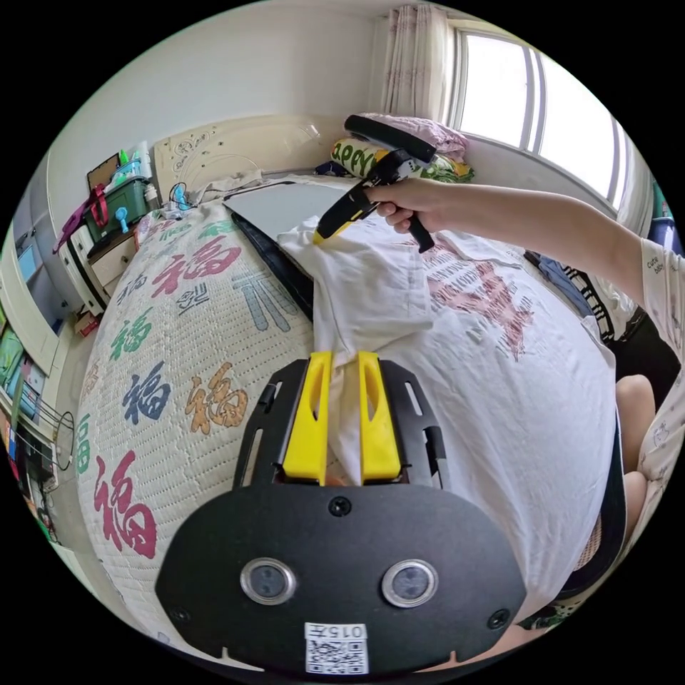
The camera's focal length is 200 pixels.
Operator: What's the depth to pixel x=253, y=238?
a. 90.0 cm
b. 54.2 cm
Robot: b
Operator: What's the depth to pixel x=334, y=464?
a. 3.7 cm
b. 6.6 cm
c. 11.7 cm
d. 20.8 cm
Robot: d
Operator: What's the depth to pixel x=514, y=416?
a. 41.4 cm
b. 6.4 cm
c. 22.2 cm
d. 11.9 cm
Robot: c
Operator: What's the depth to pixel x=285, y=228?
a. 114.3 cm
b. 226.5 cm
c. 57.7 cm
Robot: c
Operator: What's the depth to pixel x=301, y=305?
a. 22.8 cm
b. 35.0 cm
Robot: b
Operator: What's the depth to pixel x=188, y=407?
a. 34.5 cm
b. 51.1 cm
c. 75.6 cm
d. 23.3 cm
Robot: d
